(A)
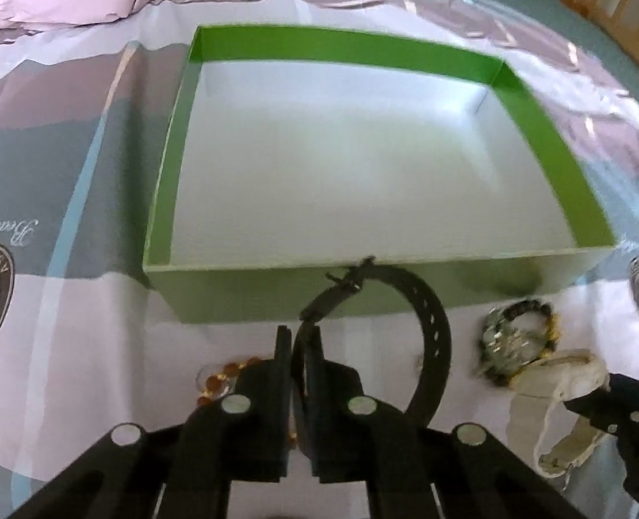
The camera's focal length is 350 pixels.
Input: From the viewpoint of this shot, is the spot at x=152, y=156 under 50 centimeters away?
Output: yes
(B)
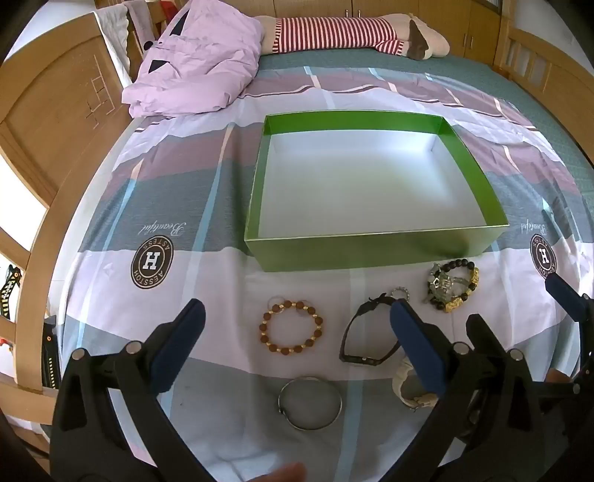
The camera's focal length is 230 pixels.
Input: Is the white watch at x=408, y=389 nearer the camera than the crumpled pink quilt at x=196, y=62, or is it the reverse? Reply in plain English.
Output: the white watch
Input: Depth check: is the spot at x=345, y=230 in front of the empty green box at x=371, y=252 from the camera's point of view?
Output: no
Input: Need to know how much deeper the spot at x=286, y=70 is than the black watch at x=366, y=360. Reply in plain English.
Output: My estimate is 36.4 centimeters.
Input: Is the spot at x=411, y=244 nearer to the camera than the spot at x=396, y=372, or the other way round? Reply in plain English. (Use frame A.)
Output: The spot at x=396, y=372 is in front.
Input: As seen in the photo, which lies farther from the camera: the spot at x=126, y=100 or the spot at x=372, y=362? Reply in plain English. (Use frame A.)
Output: The spot at x=126, y=100 lies farther out.
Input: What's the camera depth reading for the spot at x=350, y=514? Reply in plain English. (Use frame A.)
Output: Its depth is about 15.3 centimeters.
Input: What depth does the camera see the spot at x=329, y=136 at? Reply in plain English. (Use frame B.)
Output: The depth is 31.8 centimeters.
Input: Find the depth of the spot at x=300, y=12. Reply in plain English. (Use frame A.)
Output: That's 37.4 centimeters.
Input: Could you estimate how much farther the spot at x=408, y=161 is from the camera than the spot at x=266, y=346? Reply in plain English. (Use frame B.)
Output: It's 10.7 centimeters farther away.
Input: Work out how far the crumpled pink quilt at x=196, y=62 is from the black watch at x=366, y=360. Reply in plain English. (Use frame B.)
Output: Close to 69.6 centimeters.
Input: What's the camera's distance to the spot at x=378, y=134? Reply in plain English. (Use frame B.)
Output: Somewhere near 30.8 centimeters.
